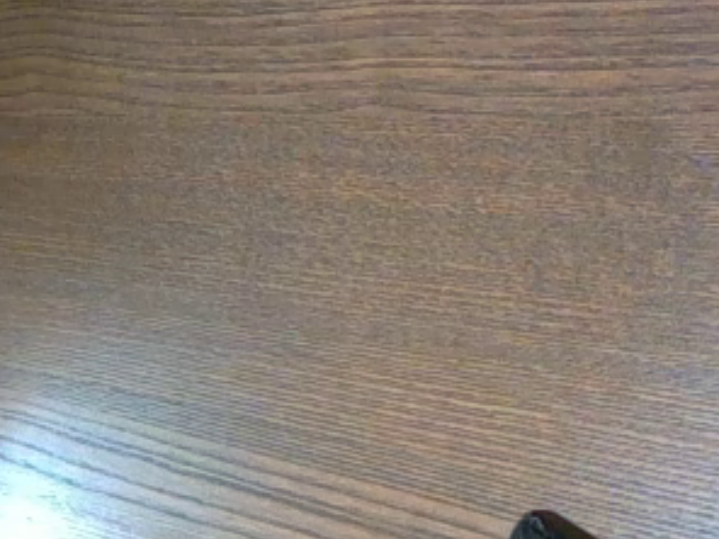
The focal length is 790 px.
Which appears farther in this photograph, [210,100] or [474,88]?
[210,100]

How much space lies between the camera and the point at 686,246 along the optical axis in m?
0.260

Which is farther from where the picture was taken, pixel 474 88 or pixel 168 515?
pixel 168 515

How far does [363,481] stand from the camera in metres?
0.297

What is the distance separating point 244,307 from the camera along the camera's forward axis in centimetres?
30.4

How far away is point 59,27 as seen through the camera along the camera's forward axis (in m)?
0.314

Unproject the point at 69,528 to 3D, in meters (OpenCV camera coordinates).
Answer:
(-0.131, 0.117, 0.340)

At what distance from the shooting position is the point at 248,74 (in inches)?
11.55

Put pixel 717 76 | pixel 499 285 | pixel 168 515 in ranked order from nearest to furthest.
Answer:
pixel 717 76
pixel 499 285
pixel 168 515

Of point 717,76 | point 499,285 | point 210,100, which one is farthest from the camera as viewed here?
point 210,100

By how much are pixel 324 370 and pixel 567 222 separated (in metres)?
0.099

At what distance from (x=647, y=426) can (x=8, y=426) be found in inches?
10.34

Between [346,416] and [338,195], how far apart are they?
82 millimetres

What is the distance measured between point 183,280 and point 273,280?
39mm

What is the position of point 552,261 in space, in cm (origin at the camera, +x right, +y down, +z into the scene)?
(6.1, -0.3, 27.1)

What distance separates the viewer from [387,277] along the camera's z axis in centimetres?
28.7

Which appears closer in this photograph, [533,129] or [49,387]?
[533,129]

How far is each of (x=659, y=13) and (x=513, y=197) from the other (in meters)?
0.069

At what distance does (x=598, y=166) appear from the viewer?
10.40 inches

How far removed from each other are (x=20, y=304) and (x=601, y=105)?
0.246 metres

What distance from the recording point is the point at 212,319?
12.13 inches

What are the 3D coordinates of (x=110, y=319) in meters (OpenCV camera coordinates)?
(-0.105, 0.021, 0.322)

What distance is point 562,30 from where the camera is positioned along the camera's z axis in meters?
0.263
